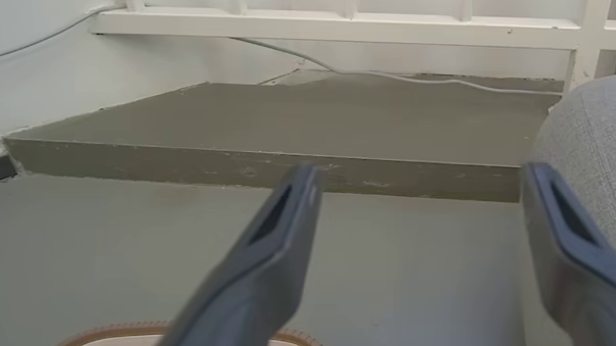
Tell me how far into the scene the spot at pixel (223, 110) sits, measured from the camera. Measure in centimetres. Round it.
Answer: 99 centimetres
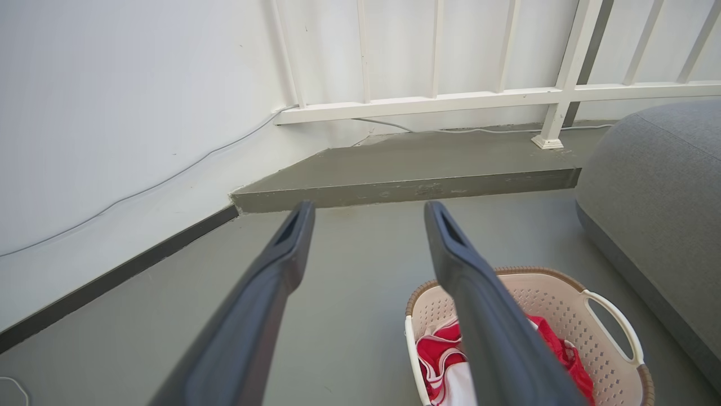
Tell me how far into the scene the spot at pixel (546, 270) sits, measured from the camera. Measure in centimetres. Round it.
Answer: 44 centimetres
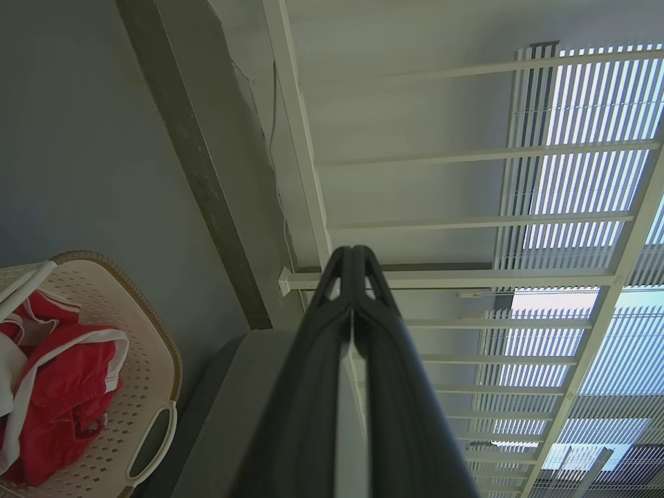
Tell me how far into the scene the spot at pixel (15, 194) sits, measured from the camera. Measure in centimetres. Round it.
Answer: 42 centimetres
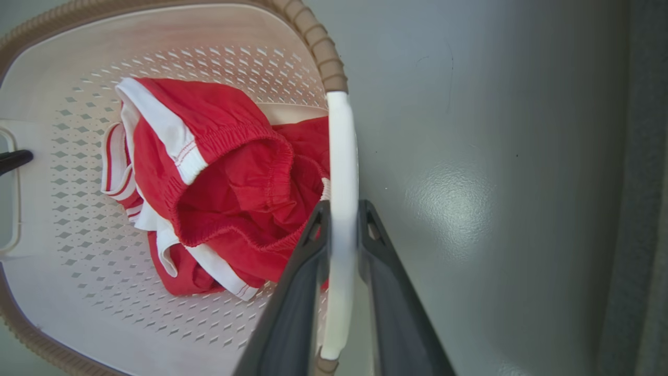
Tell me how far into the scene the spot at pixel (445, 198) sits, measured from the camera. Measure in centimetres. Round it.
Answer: 24 centimetres
